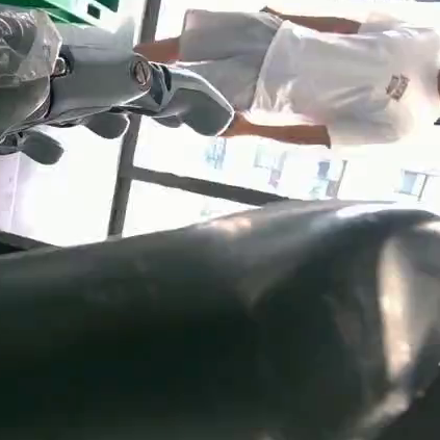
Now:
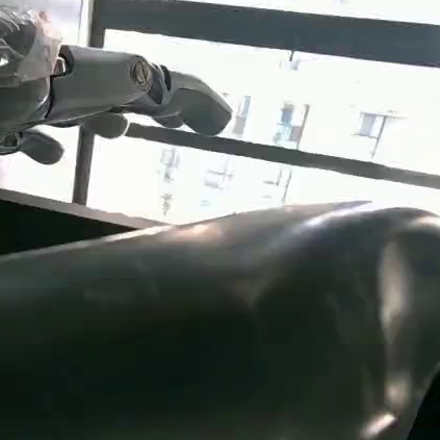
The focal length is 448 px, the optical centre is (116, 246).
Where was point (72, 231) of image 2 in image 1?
hidden
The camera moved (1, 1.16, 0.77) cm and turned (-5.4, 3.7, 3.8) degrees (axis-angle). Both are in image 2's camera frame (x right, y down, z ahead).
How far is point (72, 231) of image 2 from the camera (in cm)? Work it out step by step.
Same point in image 1: hidden, so can't triangulate
Estimated depth ~ 31.1 cm
